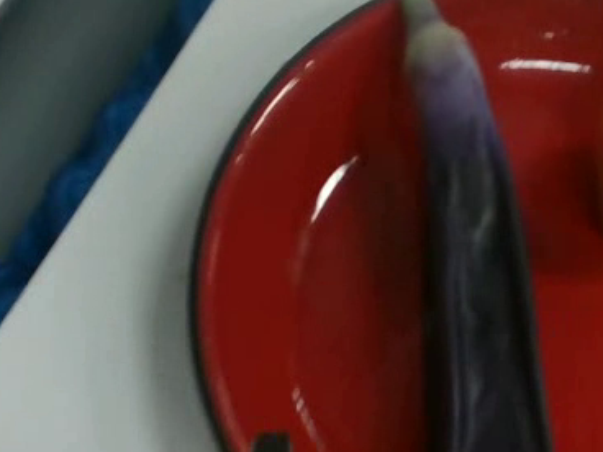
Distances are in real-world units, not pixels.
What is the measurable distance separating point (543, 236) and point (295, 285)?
9.0 centimetres

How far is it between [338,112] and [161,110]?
2.72 inches

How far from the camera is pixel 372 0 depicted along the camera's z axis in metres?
0.368

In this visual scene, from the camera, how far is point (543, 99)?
371 millimetres

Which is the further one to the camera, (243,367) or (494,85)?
(494,85)

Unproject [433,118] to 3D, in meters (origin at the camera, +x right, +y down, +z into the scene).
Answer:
(0.044, -0.036, 0.335)

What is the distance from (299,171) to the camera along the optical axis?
13.93 inches

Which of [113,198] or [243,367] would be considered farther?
[113,198]

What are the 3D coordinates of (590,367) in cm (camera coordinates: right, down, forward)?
(9.8, 4.8, 33.1)

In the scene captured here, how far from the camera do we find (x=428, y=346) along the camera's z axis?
0.321 metres

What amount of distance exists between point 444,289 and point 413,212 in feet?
0.160

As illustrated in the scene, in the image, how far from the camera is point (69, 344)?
346 millimetres

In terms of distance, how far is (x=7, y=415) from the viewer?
0.337 m

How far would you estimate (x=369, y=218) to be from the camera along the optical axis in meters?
0.355

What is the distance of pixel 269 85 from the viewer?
35.0 centimetres

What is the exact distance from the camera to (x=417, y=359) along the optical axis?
33.4 cm

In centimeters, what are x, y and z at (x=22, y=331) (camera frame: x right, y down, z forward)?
(-9.7, 3.7, 34.9)

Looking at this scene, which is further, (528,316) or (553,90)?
(553,90)

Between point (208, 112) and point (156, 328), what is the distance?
0.087 m

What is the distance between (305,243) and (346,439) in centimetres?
7.2

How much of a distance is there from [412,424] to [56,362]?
124mm
